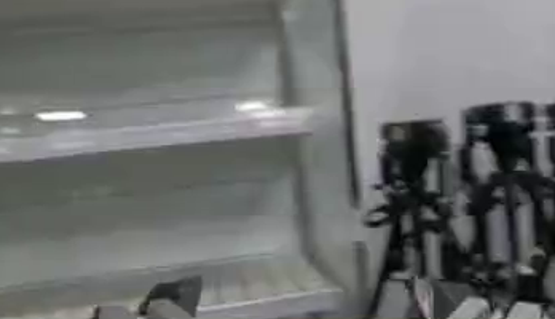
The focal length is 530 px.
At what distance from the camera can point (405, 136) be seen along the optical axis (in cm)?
122.1

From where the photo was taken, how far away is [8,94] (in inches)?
52.48

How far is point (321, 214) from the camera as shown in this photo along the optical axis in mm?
1198

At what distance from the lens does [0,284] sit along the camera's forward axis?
50.73 inches

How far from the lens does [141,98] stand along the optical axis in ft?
4.57

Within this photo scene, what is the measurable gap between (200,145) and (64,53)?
1.386ft

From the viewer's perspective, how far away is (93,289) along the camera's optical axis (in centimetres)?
123.0

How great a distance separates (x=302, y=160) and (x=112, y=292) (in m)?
0.56

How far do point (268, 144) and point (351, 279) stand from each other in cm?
52.0

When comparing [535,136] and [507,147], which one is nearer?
[507,147]

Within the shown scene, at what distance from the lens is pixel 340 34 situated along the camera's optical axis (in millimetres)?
953

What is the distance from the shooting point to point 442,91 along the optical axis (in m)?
1.71

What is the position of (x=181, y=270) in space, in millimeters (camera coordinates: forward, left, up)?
(1319, 241, -277)

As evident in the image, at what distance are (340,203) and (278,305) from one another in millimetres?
230

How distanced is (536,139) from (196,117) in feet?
3.31

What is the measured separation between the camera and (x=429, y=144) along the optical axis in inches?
44.99

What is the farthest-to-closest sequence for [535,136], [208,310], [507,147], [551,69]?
[551,69] > [535,136] > [507,147] > [208,310]

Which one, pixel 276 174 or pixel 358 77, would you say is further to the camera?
pixel 358 77

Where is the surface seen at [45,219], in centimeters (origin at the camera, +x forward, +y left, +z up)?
(131.1, 57.9, -14.9)

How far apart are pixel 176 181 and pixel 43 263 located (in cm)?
38.4

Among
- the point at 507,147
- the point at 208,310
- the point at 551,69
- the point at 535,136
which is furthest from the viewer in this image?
the point at 551,69

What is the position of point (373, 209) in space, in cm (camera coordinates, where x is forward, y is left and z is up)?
(141.0, -25.8, -13.4)

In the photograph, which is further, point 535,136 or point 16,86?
point 535,136
